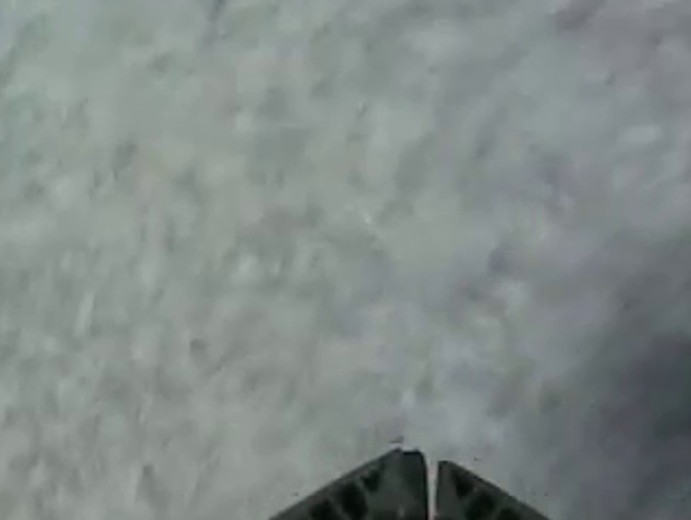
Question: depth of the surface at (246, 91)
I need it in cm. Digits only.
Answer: 25.2

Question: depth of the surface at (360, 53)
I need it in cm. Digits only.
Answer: 25.0

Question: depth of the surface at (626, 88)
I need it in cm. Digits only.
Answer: 23.3

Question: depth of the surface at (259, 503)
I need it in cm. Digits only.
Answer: 21.4

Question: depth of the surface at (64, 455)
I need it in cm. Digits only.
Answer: 22.7

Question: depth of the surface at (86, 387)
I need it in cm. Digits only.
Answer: 23.1

